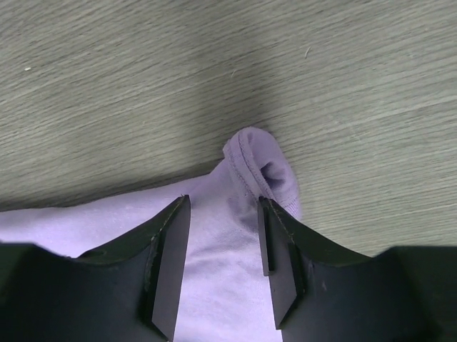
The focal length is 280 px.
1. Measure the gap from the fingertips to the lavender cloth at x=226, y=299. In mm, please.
I'd put it at 98 mm.
